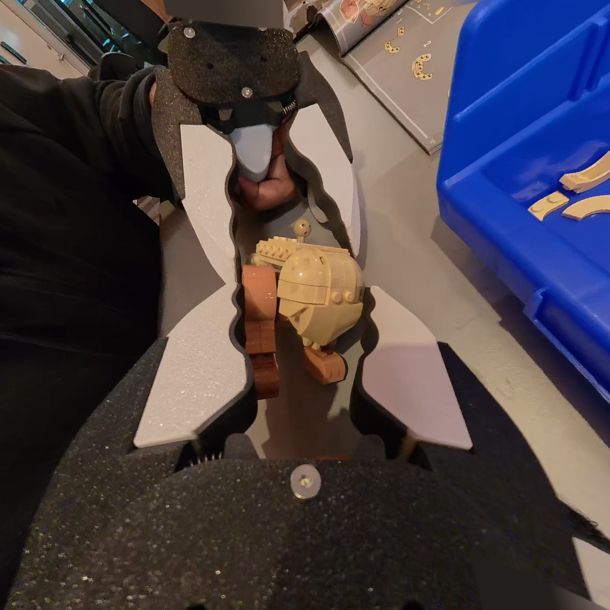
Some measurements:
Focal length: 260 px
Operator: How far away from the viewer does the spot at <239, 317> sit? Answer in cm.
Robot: 10.0 cm.
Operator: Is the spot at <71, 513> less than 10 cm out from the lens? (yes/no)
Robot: Yes.
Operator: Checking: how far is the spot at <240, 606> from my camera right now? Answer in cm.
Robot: 3.6 cm.
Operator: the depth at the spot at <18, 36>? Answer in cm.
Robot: 232.6 cm.
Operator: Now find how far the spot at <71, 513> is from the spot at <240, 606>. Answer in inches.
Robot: 1.4 in.
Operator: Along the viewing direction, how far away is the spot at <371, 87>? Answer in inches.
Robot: 9.3 in.
